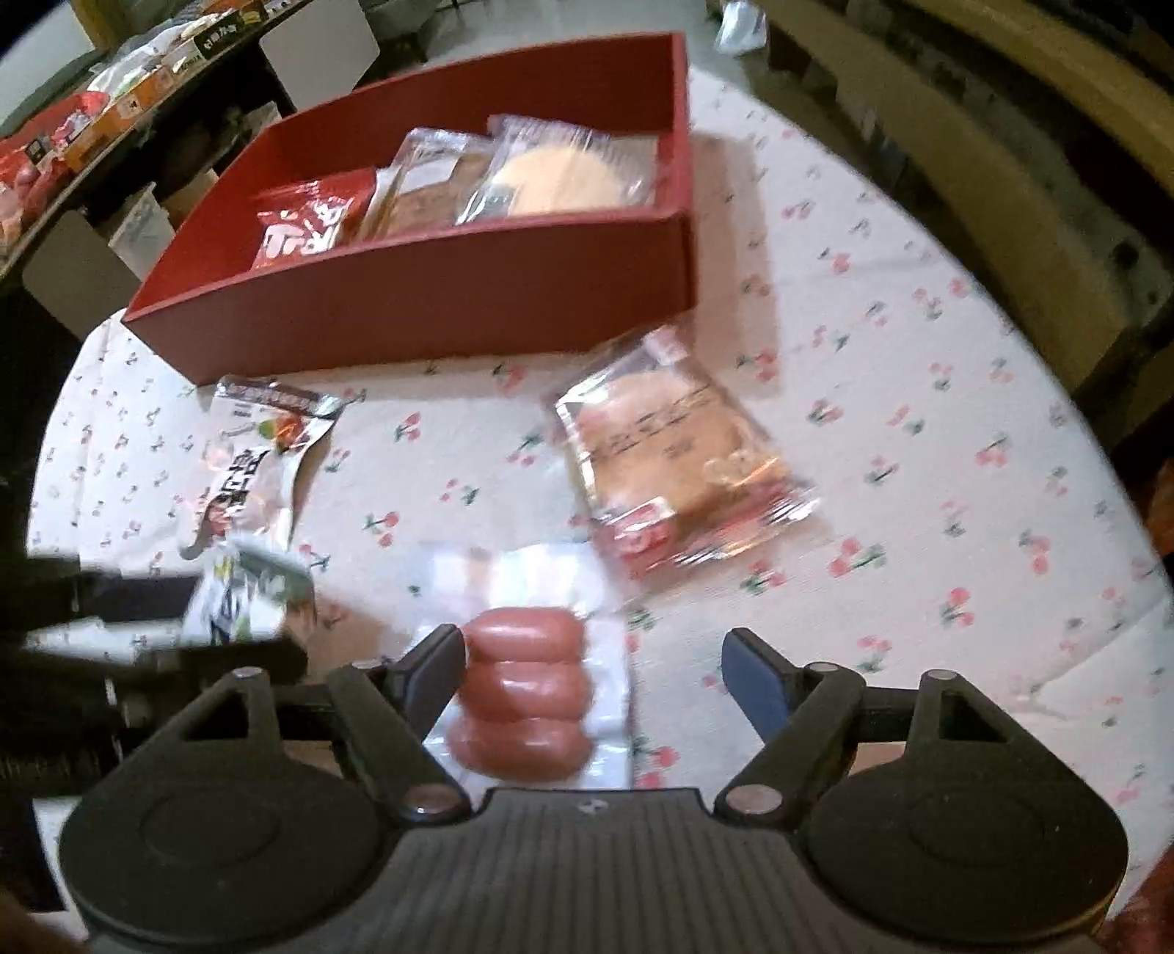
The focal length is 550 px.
Operator: What would you say the width of the cake packet at (682,481) is?
Options: 7.7 cm | 4.0 cm | 2.0 cm
Robot: 7.7 cm
Operator: How far do you reckon the red chip bag at (315,216) is from the red box at (544,282)?
Options: 16.1 cm | 10.2 cm
Robot: 16.1 cm
